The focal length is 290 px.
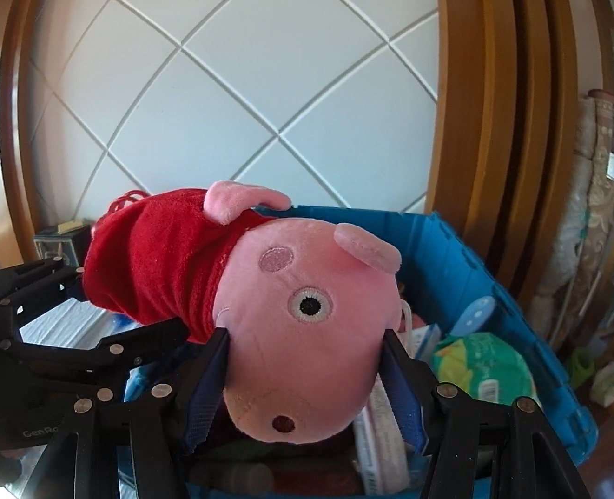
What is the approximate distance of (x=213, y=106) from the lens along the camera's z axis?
715 millimetres

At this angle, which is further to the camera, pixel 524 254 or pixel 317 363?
pixel 524 254

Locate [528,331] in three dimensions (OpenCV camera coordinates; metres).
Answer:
(0.247, 0.089, 0.238)

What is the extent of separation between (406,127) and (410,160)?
0.100m

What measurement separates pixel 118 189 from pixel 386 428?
96.3cm

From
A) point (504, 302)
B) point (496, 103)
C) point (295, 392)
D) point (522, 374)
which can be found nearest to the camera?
point (295, 392)

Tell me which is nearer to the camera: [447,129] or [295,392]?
[295,392]

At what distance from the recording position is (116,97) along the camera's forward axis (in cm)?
64.2

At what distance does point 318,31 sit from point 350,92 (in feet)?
0.670

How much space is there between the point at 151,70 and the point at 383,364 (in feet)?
3.019

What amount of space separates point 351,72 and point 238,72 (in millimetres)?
313

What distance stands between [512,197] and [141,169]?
1.110 metres

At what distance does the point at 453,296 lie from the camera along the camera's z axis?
17.05 inches

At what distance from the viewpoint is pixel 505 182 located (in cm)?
62.3

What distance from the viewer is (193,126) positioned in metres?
0.732

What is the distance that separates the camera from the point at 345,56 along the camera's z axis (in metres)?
0.648

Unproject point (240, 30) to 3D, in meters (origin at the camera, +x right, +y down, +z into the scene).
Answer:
(-0.186, -0.617, 0.615)

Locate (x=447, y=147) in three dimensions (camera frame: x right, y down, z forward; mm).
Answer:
(359, -263, 637)

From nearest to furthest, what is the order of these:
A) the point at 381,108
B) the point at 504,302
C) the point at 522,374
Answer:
the point at 522,374 < the point at 504,302 < the point at 381,108

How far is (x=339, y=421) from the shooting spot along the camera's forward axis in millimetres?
94

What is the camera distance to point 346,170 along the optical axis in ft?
2.615

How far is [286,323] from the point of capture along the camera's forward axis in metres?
0.099

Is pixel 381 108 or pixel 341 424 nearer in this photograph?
pixel 341 424
